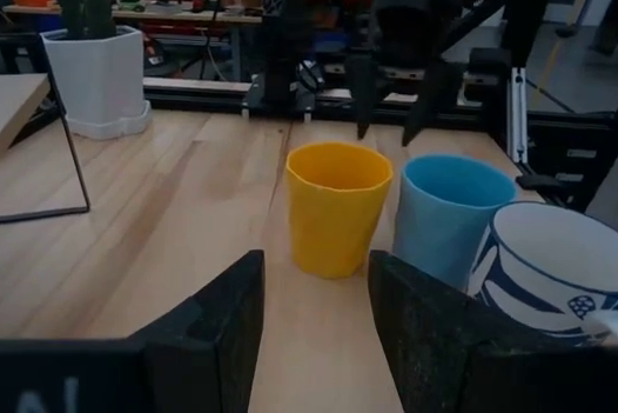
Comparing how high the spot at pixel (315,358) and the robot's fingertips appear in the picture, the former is lower.
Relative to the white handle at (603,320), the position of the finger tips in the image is higher.
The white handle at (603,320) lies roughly 175 mm from the fingertips.
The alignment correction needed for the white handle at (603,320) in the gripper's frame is 149 mm right and 65 mm down.
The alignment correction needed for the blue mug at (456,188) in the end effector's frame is 142 mm right and 49 mm down.
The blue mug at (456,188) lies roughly 278 mm from the fingertips.
